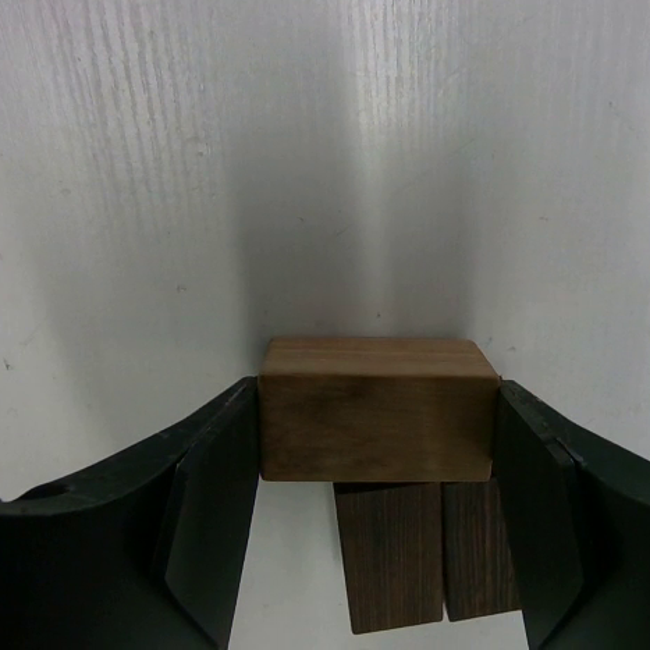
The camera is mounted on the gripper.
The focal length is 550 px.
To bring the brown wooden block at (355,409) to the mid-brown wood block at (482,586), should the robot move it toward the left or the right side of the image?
Right
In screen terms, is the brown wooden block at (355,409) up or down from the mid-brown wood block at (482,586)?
Up
